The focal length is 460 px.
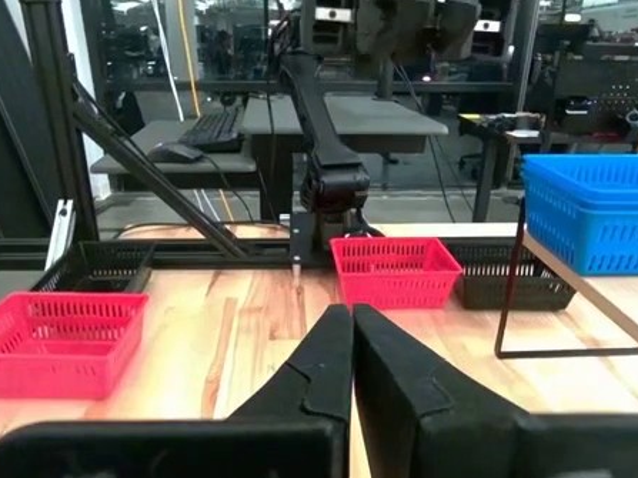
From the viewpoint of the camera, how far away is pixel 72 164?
2.118ft

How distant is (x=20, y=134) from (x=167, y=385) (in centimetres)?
271.6

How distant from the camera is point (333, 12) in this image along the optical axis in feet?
1.26

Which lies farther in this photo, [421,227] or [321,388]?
[421,227]

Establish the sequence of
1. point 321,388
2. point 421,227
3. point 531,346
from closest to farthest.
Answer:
point 321,388, point 531,346, point 421,227

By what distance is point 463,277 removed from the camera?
0.62m

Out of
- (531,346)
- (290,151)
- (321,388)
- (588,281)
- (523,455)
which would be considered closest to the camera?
(523,455)

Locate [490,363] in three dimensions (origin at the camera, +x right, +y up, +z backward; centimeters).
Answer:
(18.5, -13.4, -50.1)

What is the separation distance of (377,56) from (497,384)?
1.107 ft

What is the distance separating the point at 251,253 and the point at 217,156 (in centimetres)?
52.0

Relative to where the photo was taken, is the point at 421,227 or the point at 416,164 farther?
the point at 416,164

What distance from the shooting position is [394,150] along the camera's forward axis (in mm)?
1056

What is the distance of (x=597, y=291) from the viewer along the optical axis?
1.126 ft

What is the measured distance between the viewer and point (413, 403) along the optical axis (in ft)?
0.21

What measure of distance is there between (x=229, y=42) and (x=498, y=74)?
226.8 cm

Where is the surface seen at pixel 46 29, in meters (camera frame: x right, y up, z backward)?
(-0.349, 0.268, -0.583)

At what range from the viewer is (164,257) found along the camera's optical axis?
27.90 inches

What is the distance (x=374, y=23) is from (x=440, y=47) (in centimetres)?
5.7

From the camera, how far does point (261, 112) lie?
1310 mm

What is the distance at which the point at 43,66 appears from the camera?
23.53 inches

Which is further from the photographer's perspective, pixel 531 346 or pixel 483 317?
pixel 483 317

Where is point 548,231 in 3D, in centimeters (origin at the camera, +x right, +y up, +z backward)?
(20.3, 0.6, -41.2)

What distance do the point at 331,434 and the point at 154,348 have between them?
20.79 inches
